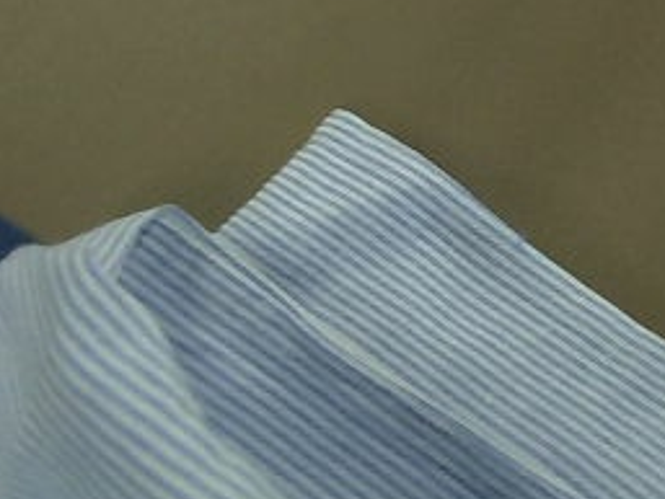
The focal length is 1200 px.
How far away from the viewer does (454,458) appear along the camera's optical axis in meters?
0.227

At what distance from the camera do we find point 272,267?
261 millimetres

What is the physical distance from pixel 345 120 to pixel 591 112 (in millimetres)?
57

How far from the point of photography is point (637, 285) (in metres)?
0.249

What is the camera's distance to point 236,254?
0.251 m

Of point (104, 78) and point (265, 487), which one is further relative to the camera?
point (104, 78)

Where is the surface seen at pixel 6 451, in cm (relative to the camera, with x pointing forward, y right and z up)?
(22.4, -5.7, -3.5)

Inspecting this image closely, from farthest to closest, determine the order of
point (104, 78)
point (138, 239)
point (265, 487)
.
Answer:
point (104, 78) > point (138, 239) > point (265, 487)

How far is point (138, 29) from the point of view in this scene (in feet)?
1.009

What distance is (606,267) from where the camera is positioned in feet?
0.827

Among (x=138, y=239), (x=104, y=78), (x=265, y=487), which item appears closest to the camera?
(x=265, y=487)

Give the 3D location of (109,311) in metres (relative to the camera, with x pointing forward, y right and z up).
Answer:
(0.218, -0.039, -0.011)

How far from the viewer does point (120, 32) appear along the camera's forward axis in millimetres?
308

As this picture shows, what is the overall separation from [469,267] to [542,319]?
2.0 centimetres

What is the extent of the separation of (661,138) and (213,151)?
104mm

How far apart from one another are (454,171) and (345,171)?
2.5cm

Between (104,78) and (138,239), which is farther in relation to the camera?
(104,78)

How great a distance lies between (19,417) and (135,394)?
0.086ft

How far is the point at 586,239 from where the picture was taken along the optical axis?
256 millimetres

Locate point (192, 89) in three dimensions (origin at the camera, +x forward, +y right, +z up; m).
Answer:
(0.296, -0.034, 0.039)

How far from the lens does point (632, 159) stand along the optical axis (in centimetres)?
26.2

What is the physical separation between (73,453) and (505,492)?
0.077 m
